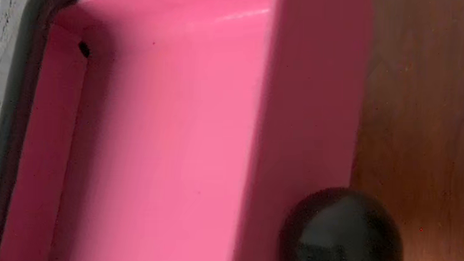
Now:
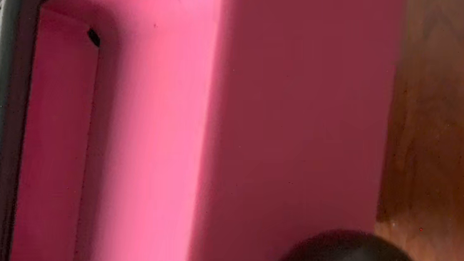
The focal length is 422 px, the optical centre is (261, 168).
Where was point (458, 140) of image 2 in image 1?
[394, 156]
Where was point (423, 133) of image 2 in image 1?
[366, 151]
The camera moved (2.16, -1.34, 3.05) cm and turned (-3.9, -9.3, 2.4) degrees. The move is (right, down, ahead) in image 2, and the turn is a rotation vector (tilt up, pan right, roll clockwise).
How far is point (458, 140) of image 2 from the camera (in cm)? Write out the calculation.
Same point in image 1: (394, 156)
Lens distortion: small
Corrected for the turn = (394, 156) rotated by (3.9, 9.3, -2.4) degrees = (474, 118)
Parallax in y = 118 - 140 = -22 px
Pixels from centre = 118 - 168 = -50 px
Depth = (focal length × move down - pixels from centre × move ahead) / parallax = (422 × (-1.34) - (-50) × 3.05) / (-22) = (-565.48 - (-152.5)) / (-22) = -412.98 / (-22) = 18.8 cm
